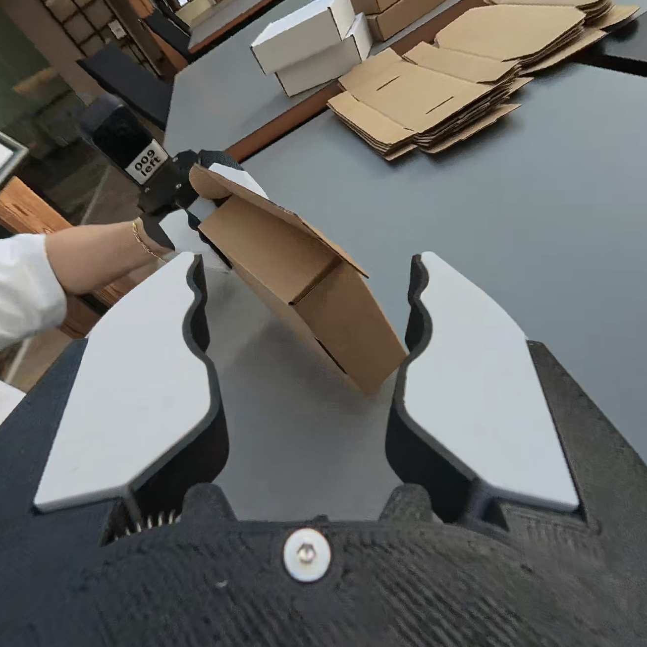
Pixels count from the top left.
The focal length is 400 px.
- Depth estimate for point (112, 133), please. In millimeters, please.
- 304 mm
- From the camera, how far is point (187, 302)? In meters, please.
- 0.10 m
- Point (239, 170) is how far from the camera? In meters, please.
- 0.32 m
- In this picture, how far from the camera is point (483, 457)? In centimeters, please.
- 7 cm
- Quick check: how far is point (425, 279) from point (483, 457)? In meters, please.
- 0.05 m
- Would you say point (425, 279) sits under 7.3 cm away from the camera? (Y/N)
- N
